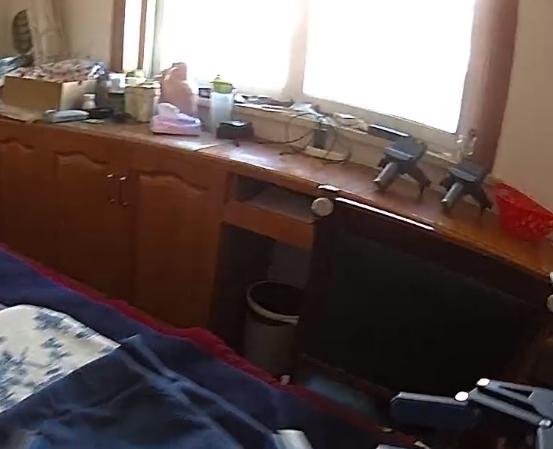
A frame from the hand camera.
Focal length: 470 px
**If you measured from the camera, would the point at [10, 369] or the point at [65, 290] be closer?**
the point at [10, 369]

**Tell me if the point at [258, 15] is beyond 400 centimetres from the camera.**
no

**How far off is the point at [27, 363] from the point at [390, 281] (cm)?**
approx. 61.5 centimetres

